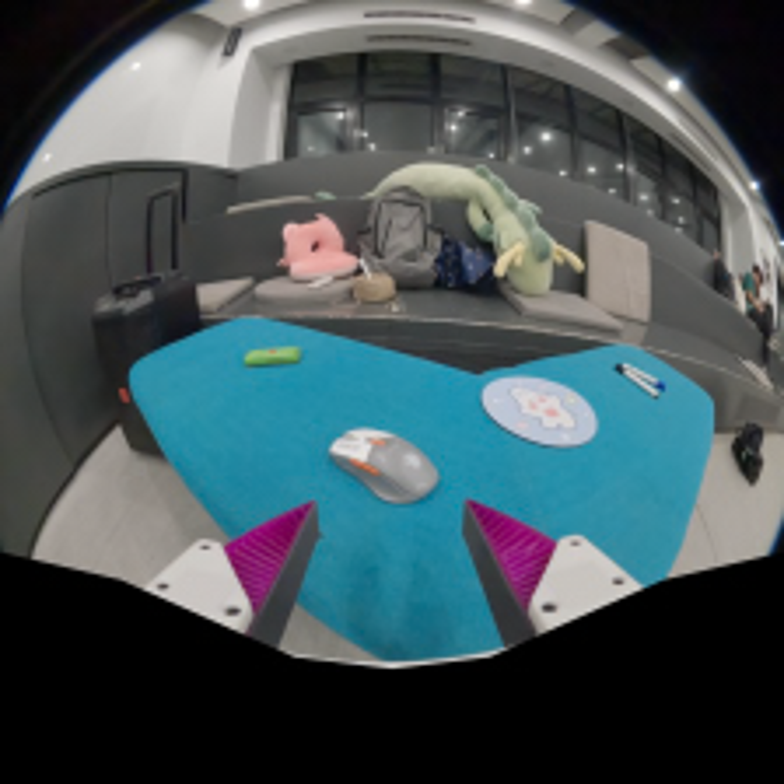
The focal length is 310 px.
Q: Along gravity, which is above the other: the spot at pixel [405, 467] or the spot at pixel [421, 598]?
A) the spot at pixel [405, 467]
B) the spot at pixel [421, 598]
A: A
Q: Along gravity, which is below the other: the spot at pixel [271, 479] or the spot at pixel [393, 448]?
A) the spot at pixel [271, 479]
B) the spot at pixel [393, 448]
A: A
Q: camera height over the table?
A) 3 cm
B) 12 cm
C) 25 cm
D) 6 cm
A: C
